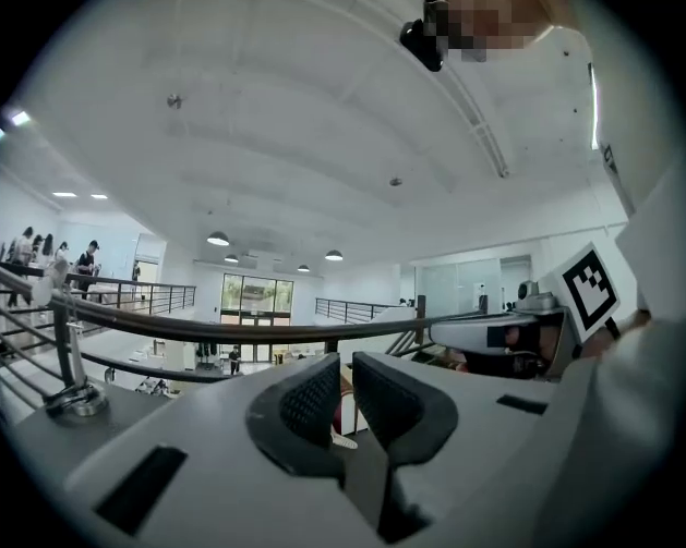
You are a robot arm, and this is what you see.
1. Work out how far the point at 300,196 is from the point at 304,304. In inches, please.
roughly 202.9 inches
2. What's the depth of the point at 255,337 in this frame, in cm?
Roughly 60.2 centimetres from the viewpoint.
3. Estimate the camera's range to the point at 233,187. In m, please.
Approximately 3.309 metres.
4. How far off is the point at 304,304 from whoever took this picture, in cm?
Depth: 766.4 centimetres.
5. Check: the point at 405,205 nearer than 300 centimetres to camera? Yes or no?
no
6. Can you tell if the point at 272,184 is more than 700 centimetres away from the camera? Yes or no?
no
